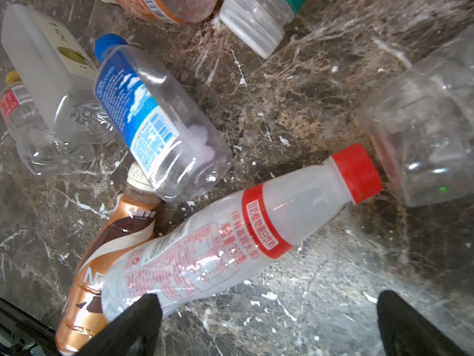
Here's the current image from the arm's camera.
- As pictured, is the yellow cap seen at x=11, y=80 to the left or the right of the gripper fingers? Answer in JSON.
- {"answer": "left"}
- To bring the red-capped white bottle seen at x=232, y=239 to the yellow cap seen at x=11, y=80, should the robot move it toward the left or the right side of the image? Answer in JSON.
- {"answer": "left"}
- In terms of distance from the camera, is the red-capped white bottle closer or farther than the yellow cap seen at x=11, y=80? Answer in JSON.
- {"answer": "closer"}
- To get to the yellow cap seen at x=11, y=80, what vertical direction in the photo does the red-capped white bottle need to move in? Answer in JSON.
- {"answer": "up"}
